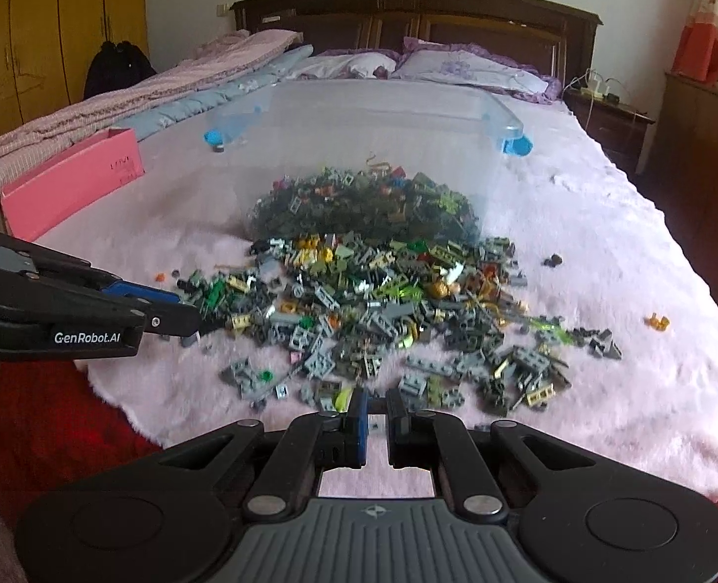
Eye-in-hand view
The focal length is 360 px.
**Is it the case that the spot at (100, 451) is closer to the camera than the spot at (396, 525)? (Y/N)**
N

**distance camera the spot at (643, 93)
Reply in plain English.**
Its depth is about 139.3 cm.

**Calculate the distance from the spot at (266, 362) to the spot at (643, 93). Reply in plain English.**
Just about 234.7 cm.

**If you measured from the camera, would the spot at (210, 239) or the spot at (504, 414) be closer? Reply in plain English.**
Pretty sure it's the spot at (504, 414).

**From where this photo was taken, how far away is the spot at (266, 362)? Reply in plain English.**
The depth is 25.4 cm.

